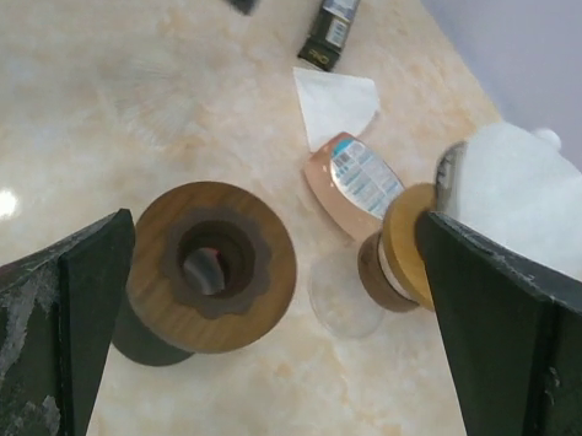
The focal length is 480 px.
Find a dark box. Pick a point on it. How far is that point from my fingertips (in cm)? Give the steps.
Where the fingertips would meet: pixel (277, 221), depth ≈ 14.9 cm
Dark box: pixel (329, 32), depth ≈ 58.6 cm
Forward = object depth - fingertip depth = 58.6 - 14.9 = 43.7 cm
Right of the fingertips ≈ 5.2 cm
Down from the fingertips ≈ -17.1 cm
Distance = sqrt(forward^2 + right^2 + down^2) = sqrt(43.7^2 + 5.2^2 + (-17.1)^2) = 47.2 cm
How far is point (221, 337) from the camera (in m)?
0.256
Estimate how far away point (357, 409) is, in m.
0.415
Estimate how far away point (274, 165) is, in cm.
50.6
